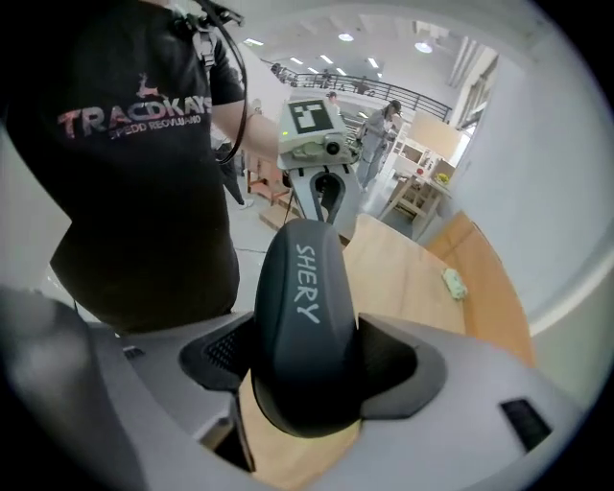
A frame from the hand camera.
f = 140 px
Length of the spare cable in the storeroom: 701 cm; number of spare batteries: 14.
Compute the depth of the spot at (284, 217) in camera coordinates. Use cm. A rough figure will do. Number only. 175
Let me know the depth of the spot at (301, 377). Use cm. A rough figure will do. Number only. 6
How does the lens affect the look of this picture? Strong fisheye distortion with dark corners
Please report the distance between the lens and the spot seen at (307, 325). Use cm. A rough figure will do. Number only. 8
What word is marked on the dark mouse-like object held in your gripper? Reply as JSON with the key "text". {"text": "SHERY"}
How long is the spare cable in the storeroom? 701 cm
what depth is the spot at (338, 158) at
Use cm. A rough figure will do. Number only. 17
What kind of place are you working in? It is a bright indoor space like a workshop, with white walls and an upper level behind a railing.
